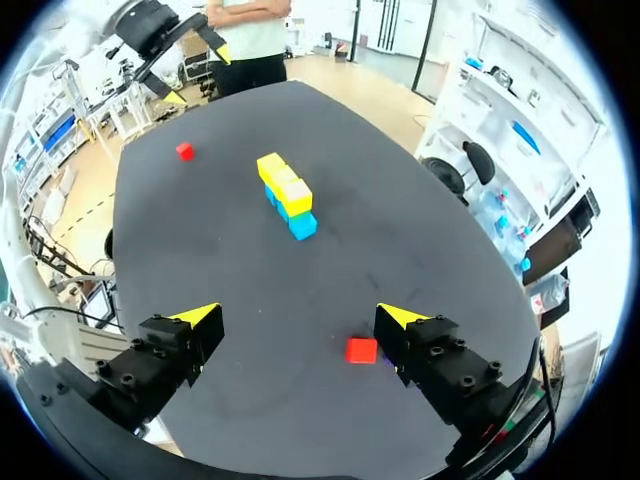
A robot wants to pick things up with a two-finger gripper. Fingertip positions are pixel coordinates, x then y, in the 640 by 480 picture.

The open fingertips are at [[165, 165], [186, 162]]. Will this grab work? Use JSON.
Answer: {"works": false, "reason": "slips"}

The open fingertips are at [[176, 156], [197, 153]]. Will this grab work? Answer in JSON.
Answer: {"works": true}

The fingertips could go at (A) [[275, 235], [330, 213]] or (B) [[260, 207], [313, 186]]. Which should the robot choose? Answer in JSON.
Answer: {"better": "B", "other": "slips"}

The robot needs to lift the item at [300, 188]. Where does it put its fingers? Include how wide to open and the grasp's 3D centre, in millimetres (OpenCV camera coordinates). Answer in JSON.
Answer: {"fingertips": [[258, 204], [311, 184]], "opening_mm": 79, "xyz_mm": [-27, -52, 283]}

